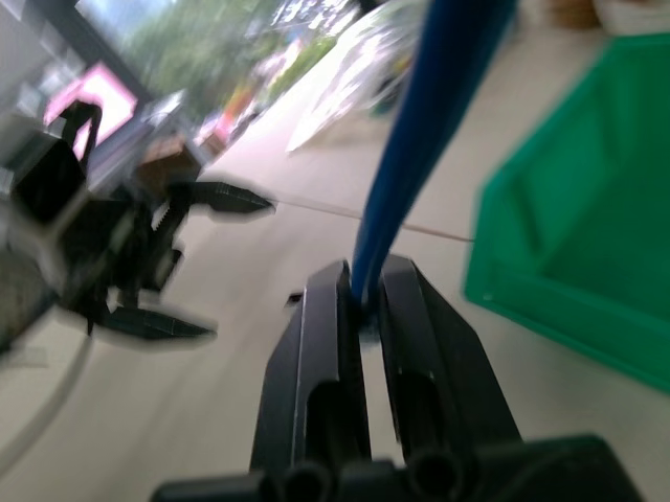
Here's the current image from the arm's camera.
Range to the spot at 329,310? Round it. About 0.08 meters.
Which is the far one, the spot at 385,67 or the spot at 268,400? The spot at 385,67.
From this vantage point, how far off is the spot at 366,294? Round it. About 0.08 meters.
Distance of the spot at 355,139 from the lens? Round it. About 0.52 meters.
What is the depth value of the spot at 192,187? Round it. About 0.29 meters.
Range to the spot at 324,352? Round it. About 0.07 meters.
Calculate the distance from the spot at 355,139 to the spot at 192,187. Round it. About 0.28 meters.
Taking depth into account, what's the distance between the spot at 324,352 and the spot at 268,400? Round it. About 0.01 meters.
